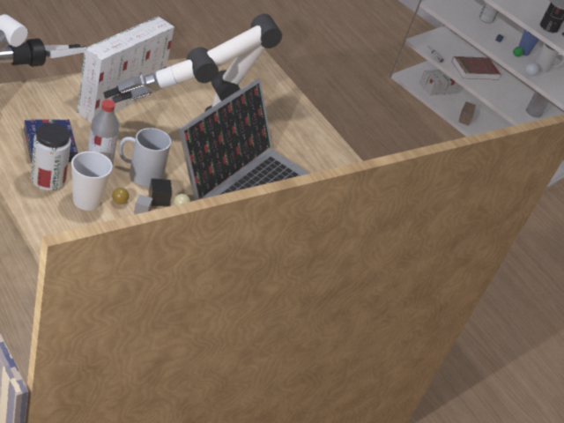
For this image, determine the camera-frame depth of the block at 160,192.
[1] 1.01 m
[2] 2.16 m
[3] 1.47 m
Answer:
2
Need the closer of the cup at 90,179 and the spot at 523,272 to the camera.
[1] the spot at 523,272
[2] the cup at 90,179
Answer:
2
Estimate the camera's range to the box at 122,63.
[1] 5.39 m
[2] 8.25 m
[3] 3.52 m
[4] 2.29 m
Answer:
4
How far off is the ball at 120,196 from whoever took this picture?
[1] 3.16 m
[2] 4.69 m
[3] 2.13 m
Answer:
3
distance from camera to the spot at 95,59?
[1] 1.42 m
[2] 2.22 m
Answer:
2
